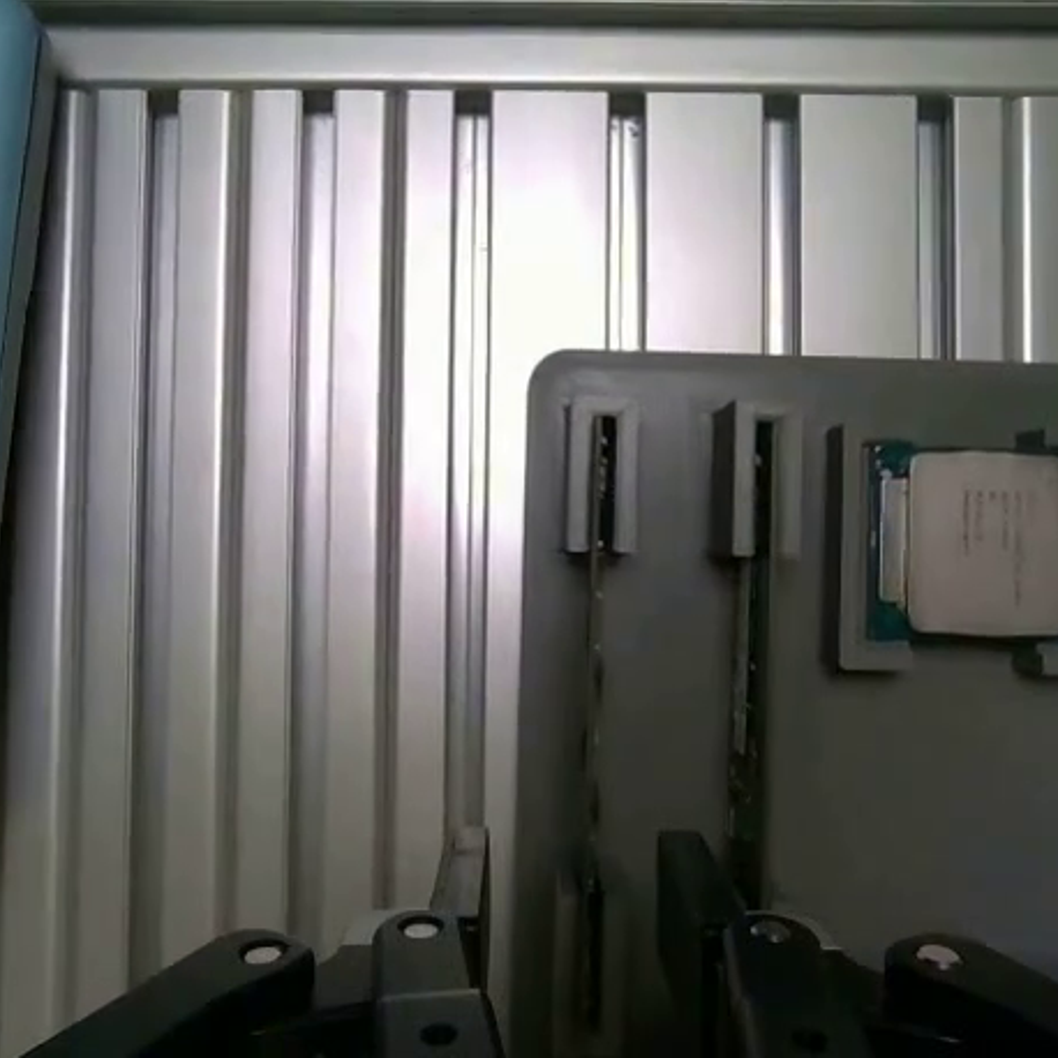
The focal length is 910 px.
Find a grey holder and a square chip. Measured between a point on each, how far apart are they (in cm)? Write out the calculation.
Grey holder: at (969, 825), depth ≈ 21.8 cm
Square chip: at (978, 544), depth ≈ 20.7 cm
Gap in the image plane ≈ 6.9 cm
Depth gap = 21.8 − 20.7 = 1.1 cm
Distance = √(gap in the image plane² + depth gap²) = √(6.9² + 1.1²) = 7.0 cm
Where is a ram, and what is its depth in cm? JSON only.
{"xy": [592, 714], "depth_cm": 21.5}
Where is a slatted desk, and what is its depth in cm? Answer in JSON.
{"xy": [296, 525], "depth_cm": 23.0}
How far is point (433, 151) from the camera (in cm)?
23.2
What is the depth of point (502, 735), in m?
0.23
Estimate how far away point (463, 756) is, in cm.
22.8
